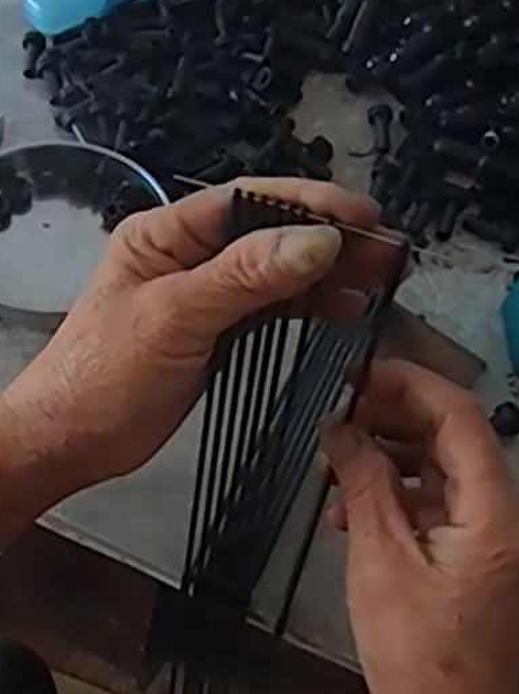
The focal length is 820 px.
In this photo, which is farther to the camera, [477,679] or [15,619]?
[15,619]

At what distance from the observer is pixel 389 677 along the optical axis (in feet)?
0.92

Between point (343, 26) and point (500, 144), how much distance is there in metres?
0.17

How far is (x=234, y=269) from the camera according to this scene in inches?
10.69

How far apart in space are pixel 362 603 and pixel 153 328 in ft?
0.38

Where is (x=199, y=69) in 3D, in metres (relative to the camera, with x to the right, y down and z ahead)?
(-0.046, -0.212, 0.617)

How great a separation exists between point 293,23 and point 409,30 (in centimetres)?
9.3

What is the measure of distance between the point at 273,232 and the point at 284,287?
0.02 meters

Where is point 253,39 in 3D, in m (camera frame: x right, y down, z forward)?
(-0.005, -0.248, 0.656)

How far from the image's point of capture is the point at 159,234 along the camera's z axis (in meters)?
0.28

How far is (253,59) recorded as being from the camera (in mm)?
639

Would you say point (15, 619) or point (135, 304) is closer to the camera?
point (135, 304)

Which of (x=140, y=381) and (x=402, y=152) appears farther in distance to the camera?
(x=402, y=152)

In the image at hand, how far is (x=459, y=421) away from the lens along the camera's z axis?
0.29 meters

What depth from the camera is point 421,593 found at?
0.28 metres

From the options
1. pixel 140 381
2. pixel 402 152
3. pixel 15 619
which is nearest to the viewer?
pixel 140 381

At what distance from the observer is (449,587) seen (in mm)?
277

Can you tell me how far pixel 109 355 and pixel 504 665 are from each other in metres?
0.16

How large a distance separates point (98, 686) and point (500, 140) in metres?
0.87

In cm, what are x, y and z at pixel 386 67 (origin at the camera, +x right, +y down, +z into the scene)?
(9.9, -22.1, 65.5)

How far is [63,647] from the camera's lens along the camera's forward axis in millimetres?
1115

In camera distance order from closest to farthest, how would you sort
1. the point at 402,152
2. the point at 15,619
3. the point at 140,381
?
the point at 140,381, the point at 402,152, the point at 15,619

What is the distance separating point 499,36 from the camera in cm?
67.0
